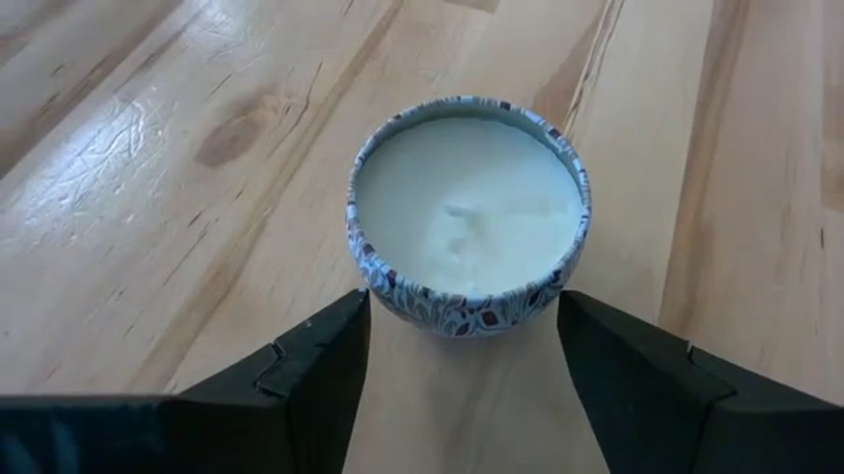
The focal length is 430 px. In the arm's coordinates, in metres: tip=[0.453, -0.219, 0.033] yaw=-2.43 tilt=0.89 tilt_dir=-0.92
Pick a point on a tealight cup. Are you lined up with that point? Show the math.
Tealight cup: pixel (470, 210)
Going straight down, the gripper lands at: (464, 315)
Error right in the image ~ 0.001 m
Error up in the image ~ 0.024 m
Image right, in the arm's axes = (cos(yaw), sin(yaw)) = (cos(-2.43), sin(-2.43)) = (-0.757, -0.653)
Image up, in the arm's axes = (-sin(yaw), cos(yaw)) = (0.653, -0.757)
Move = error right * image right + error up * image up = 0.001 * (-0.757, -0.653) + 0.024 * (0.653, -0.757) = (0.015, -0.019) m
Target = tip + move = (0.453, -0.219) + (0.015, -0.019) = (0.468, -0.238) m
Length of the move = sqrt(0.015**2 + (-0.019)**2) = 0.024 m
Lined up (within 0.02 m)? 0.024 >= 0.02, so no
